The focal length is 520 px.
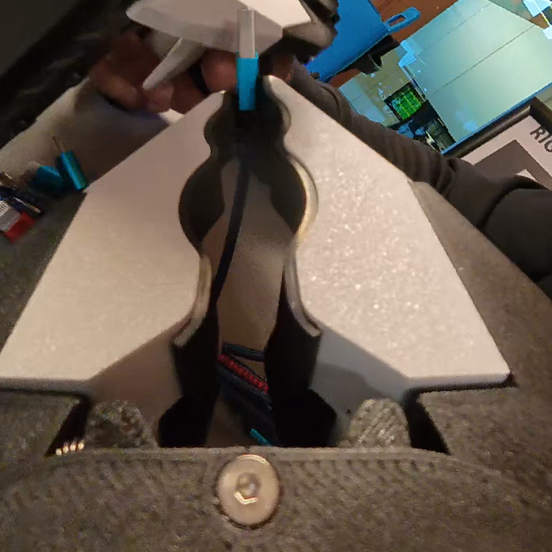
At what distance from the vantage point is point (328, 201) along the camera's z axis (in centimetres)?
9.2

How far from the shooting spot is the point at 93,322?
74 millimetres

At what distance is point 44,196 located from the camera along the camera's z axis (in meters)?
0.191

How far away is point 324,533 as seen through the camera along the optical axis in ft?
0.183

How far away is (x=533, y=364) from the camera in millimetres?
73

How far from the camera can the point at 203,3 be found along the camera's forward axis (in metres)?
0.134

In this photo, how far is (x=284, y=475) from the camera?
0.193ft

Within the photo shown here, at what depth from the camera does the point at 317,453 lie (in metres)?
0.060
